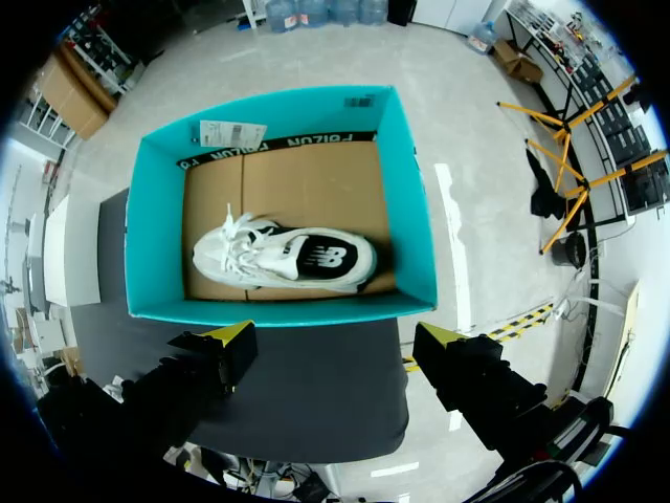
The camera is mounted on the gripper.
If you stretched a string from the spot at pixel x=327, y=72 straight to the spot at pixel x=291, y=320, how long would it be? No need to be exact. Answer in a sentence.

That's roughly 66 in.

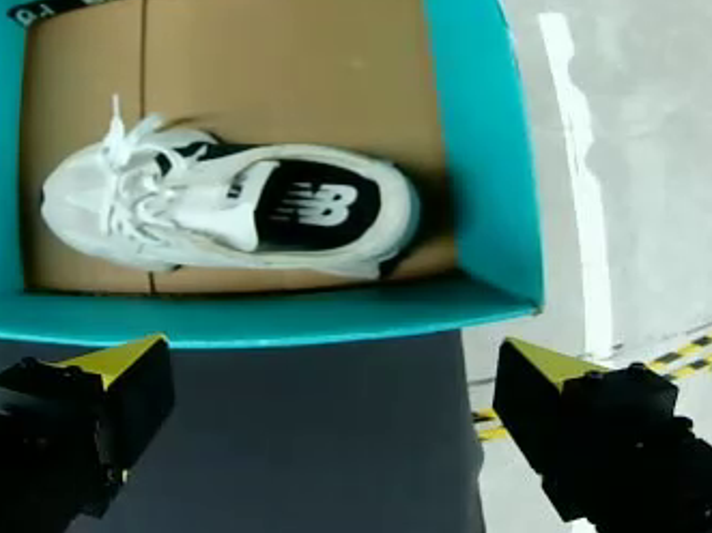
If you stretched a string from the spot at pixel x=293, y=7 straight to the spot at pixel x=611, y=265, how long would it be? No need to be exact. Answer in a sentence.

That's roughly 47 in.

